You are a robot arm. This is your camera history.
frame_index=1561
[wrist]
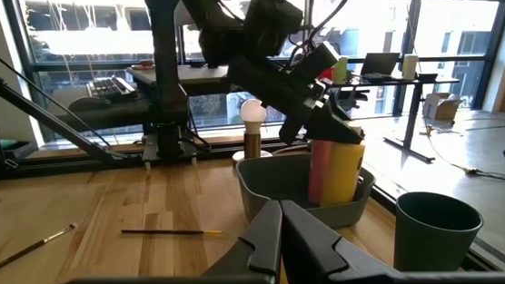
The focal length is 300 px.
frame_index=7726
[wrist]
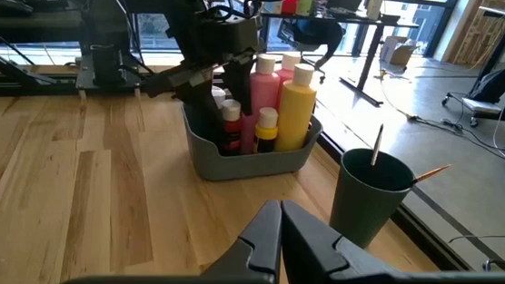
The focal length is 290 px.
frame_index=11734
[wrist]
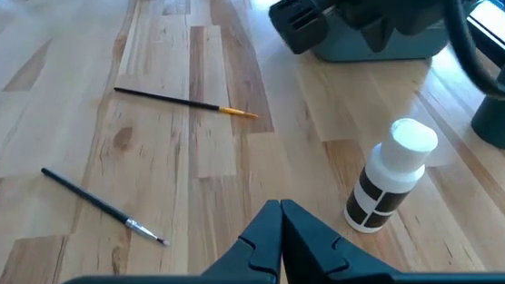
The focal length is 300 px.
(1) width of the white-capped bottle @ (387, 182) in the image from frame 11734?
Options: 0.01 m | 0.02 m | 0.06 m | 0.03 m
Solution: 0.03 m
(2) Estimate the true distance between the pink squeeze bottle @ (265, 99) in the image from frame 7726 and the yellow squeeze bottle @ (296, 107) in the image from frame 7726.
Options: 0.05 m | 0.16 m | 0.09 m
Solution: 0.05 m
